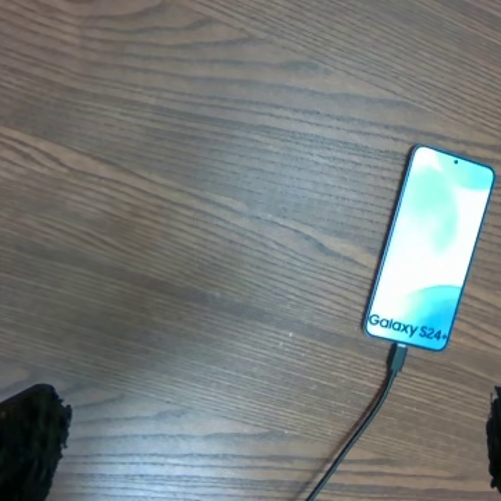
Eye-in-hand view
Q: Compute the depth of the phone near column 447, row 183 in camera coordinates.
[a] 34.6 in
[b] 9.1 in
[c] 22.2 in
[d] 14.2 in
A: d
